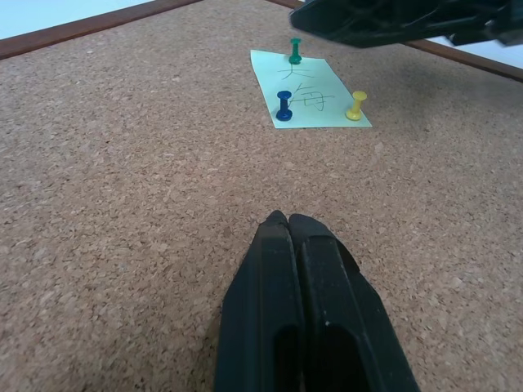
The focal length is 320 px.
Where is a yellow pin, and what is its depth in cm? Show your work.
Location: (353, 113)
Edges: (351, 119), (362, 91)
Span in pixels = sqrt((362 - 351)^2 + (119 - 91)^2) = 30 px
True span ≈ 1.5 cm
Distance = focal length * true span / span in pixels = 320 * 1.5 / 30 = 16.0 cm
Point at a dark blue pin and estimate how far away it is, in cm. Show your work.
Location: (283, 114)
Edges: (283, 91), (283, 120)
Span in pixels = 120 - 91 = 29 px
True span ≈ 1.4 cm
Distance = focal length * true span / span in pixels = 320 * 1.4 / 29 = 15.4 cm
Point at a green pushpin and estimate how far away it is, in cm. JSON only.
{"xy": [295, 59], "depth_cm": 20.1}
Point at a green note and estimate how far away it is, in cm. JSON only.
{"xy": [320, 101], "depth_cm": 17.5}
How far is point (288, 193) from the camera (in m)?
0.125
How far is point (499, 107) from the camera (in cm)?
19.4
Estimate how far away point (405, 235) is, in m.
0.117
